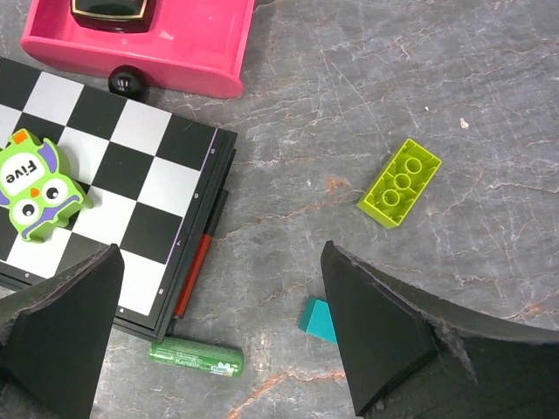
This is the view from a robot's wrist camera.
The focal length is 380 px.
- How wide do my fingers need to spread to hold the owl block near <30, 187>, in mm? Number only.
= 50
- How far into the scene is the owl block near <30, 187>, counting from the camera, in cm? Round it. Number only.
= 25
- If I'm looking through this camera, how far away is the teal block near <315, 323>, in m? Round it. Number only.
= 0.27
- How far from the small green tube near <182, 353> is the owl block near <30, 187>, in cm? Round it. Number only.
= 16
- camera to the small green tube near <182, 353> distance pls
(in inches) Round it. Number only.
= 11
